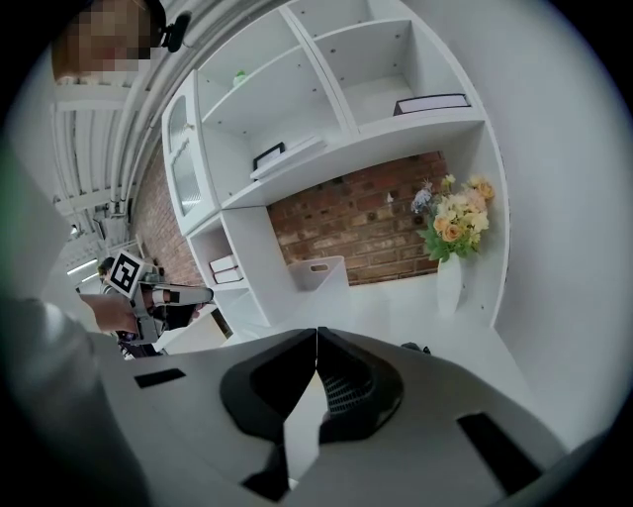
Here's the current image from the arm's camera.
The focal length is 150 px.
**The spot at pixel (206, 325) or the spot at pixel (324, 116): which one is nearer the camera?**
The spot at pixel (324, 116) is in front.

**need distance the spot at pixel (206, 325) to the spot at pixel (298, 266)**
Close to 103.7 cm.

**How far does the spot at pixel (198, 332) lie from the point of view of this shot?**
Close to 91.5 cm.

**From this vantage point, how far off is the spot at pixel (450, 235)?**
Looks like 25.0 cm.

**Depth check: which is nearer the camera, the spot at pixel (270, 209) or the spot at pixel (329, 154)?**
It's the spot at pixel (329, 154).

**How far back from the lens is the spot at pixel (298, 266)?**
That's 62.0 cm.

